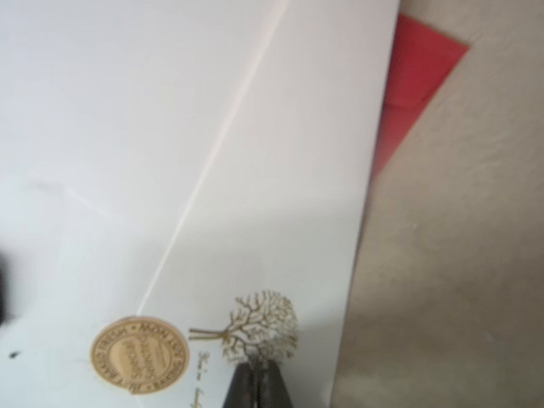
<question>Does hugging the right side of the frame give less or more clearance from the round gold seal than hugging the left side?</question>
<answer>more</answer>
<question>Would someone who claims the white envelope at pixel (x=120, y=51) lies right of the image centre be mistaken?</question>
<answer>yes</answer>
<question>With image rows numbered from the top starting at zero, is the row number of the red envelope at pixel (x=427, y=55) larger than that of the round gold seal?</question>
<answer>no</answer>
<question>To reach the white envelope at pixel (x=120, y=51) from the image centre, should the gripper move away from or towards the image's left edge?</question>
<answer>towards</answer>
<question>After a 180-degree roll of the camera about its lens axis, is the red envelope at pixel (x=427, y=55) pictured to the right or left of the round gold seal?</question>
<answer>left</answer>
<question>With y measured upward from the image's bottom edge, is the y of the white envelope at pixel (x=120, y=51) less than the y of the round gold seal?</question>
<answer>no</answer>
